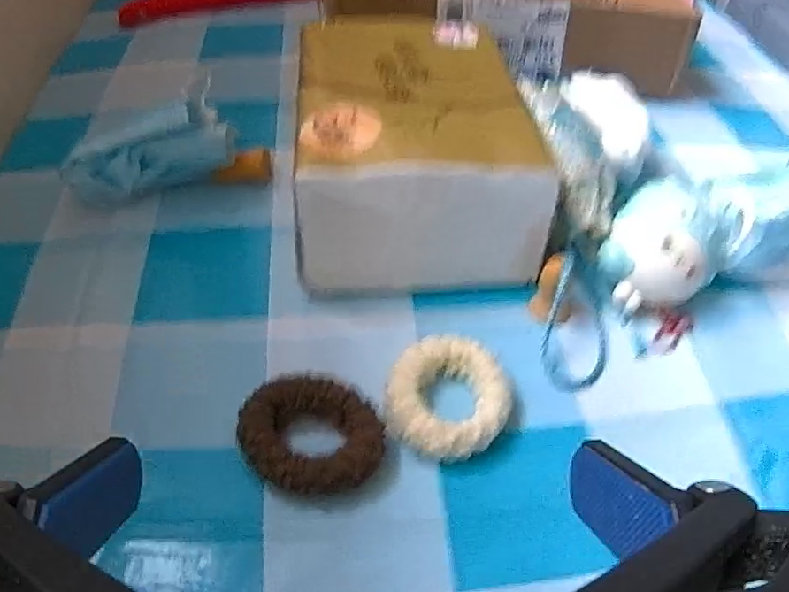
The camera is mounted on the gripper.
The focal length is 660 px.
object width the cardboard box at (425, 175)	9 cm
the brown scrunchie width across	5 cm
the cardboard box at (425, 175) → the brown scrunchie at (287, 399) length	9 cm
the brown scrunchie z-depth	22 cm
